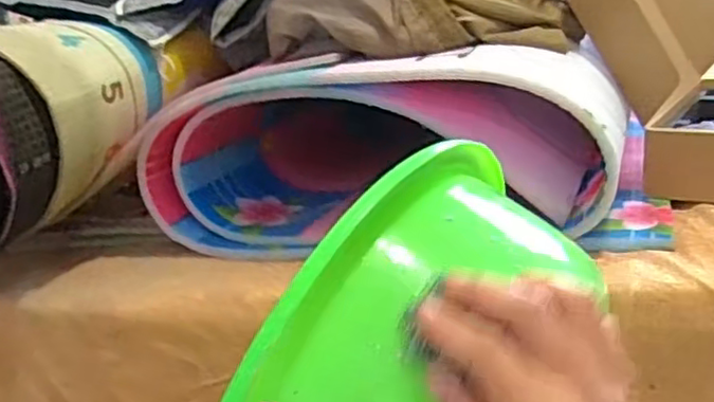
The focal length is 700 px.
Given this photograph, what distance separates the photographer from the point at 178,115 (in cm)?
87.0

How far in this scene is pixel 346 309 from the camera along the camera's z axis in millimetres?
453

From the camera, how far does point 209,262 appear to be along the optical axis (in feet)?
2.850

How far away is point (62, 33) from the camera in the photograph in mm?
869

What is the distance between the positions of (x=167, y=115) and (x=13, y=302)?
1.010 ft

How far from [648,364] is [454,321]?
1.333 feet

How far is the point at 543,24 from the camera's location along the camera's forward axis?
792 mm

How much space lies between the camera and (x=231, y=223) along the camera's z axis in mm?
919

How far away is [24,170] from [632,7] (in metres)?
0.693

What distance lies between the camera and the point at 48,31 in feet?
2.821

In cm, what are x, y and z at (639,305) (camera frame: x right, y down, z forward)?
(26.2, 9.7, 61.8)

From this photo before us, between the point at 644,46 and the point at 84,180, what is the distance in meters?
0.681

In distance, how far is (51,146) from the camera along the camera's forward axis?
81.1 cm

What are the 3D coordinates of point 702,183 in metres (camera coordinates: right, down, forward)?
(0.408, -0.019, 0.790)

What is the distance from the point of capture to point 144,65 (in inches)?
36.77

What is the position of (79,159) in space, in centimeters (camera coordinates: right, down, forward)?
(-32.6, -4.7, 86.0)
